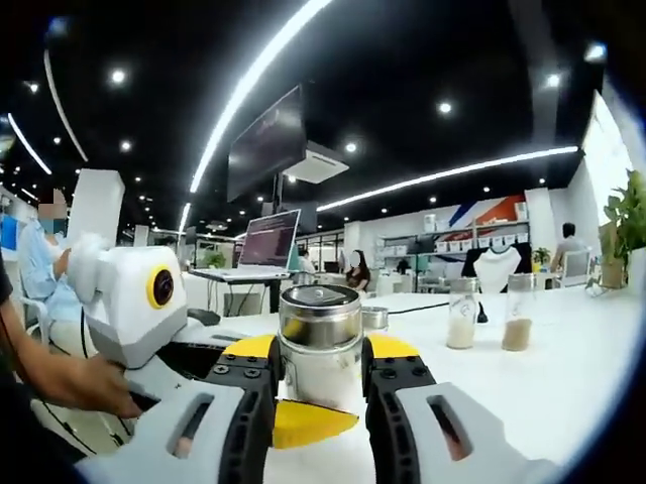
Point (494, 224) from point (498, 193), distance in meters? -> 0.85
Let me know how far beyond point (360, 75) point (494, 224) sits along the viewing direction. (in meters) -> 1.76
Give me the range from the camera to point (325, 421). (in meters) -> 0.08
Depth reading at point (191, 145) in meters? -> 2.82
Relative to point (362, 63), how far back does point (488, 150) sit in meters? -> 1.08
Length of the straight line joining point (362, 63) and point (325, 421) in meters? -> 2.51
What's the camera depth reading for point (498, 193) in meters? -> 3.62
